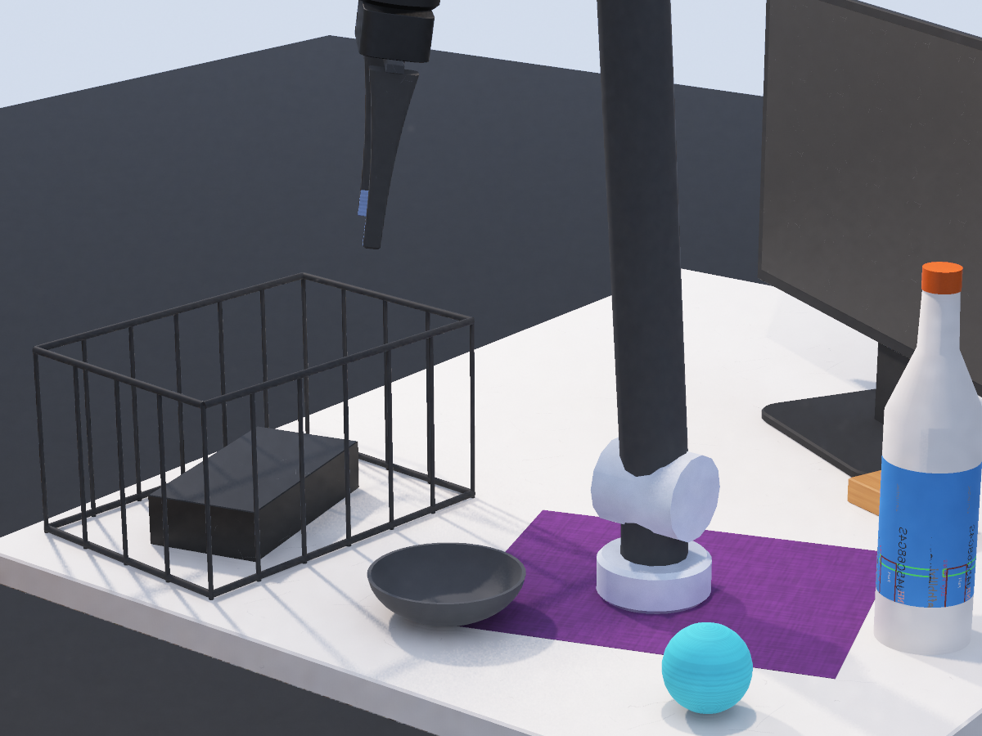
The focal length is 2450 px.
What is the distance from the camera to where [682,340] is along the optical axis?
1925mm

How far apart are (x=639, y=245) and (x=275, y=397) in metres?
2.795

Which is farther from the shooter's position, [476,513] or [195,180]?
[195,180]

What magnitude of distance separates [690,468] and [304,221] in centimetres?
399.3

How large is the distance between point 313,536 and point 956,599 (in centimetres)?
57.0

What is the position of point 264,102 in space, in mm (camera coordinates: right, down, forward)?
(-662, -777, 7181)

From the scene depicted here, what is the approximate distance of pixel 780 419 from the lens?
2.393 m

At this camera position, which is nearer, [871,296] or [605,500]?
[605,500]

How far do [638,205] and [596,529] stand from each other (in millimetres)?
388

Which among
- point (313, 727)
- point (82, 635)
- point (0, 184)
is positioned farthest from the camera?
point (0, 184)

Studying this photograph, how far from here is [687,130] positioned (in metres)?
6.808

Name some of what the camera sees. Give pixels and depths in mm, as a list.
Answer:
- ball (707,667): 1765 mm
- bowl (446,582): 2016 mm

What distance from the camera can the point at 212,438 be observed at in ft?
14.443

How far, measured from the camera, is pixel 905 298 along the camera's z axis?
229.4 centimetres

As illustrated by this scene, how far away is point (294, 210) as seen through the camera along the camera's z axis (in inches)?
235.01

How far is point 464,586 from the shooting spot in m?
2.011

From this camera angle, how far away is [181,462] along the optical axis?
2.246 meters

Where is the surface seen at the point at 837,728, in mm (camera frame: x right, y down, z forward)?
(251, 261, 1779)
